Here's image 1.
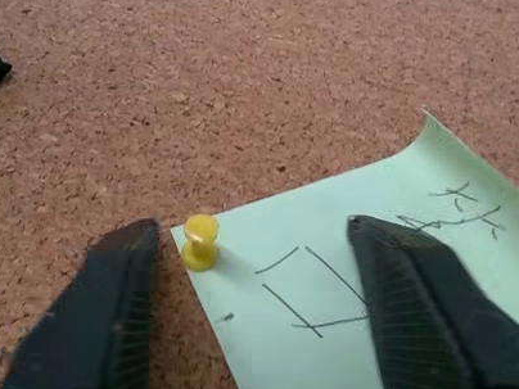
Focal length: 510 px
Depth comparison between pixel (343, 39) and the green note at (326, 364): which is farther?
Pixel (343, 39)
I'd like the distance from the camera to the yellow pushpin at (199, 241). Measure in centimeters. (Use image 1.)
9.5 cm
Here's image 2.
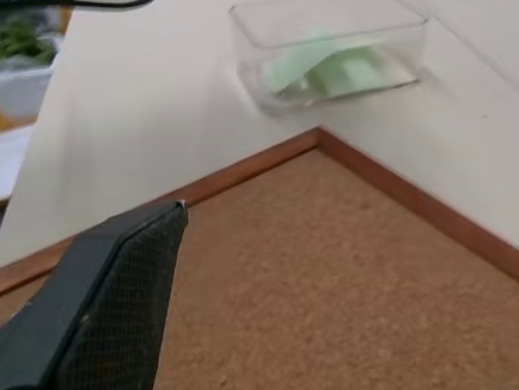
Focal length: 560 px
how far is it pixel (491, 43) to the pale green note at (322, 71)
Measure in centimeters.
20.2 cm
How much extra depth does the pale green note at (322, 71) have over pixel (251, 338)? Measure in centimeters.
17.5 cm
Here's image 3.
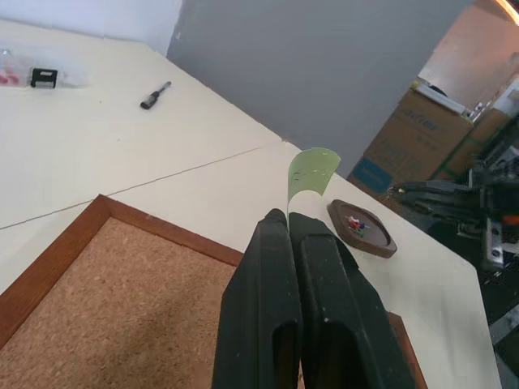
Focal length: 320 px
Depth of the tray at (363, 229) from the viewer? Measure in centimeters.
43.7 cm
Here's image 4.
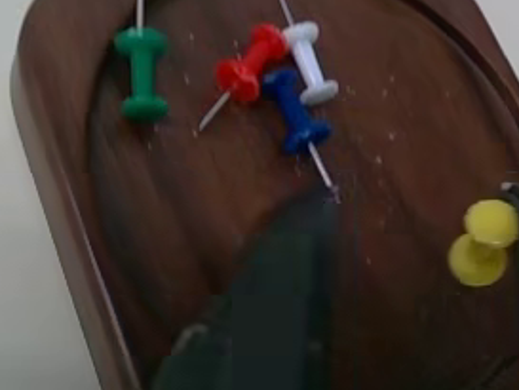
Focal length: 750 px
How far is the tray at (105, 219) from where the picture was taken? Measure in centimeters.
11.5 cm
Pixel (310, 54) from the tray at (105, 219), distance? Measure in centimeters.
4.8 cm
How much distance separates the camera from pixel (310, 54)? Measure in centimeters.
13.6 cm
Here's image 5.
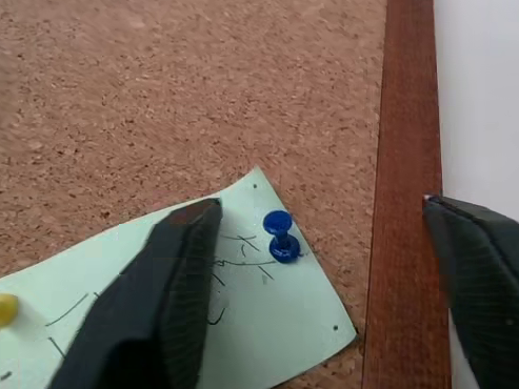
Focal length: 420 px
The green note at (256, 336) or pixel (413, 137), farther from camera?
Pixel (413, 137)
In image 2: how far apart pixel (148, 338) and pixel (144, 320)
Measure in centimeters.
0.4 cm
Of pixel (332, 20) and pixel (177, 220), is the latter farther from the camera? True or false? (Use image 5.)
False
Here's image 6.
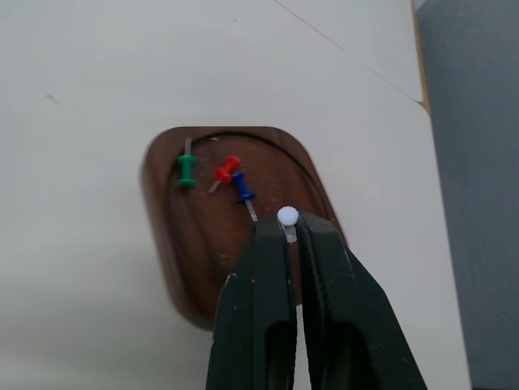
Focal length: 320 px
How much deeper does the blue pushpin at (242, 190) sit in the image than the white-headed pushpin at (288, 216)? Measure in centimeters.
6.2 cm
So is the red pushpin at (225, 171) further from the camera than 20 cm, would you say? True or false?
False
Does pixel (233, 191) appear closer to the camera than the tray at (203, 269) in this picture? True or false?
False
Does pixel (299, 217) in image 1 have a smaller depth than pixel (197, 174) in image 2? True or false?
True
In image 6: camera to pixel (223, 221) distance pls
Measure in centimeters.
15.0 cm
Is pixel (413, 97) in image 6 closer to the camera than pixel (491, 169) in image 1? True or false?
False
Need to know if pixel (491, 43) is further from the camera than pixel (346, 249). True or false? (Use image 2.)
True
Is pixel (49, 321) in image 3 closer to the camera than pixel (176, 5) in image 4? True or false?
False
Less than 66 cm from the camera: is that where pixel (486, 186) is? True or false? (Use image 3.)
True
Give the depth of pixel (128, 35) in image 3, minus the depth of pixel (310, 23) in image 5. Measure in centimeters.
53.8 cm
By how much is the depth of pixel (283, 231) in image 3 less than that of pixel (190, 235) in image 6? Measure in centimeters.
6.2 cm
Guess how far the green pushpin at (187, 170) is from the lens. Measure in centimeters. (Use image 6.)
14.8 cm
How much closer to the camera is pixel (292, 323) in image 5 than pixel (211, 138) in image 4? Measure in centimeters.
3.5 cm
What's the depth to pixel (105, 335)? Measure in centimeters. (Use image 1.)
6.8 cm
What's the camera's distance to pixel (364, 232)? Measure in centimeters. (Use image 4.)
13.2 cm
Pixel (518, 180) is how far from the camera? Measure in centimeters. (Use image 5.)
12.3 cm
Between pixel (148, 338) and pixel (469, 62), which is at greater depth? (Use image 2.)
Pixel (469, 62)
